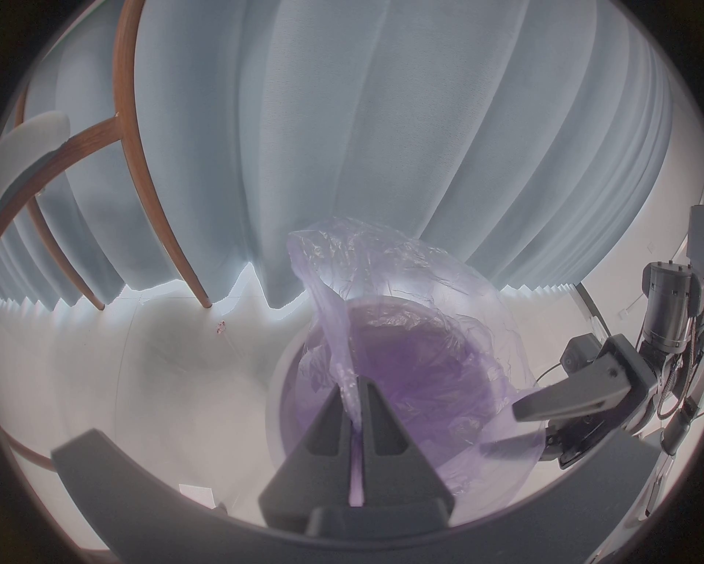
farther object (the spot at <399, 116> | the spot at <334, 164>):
The spot at <334, 164>.
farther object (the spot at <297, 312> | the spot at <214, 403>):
The spot at <297, 312>.
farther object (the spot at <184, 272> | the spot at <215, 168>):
The spot at <184, 272>.
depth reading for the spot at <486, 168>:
246 mm.
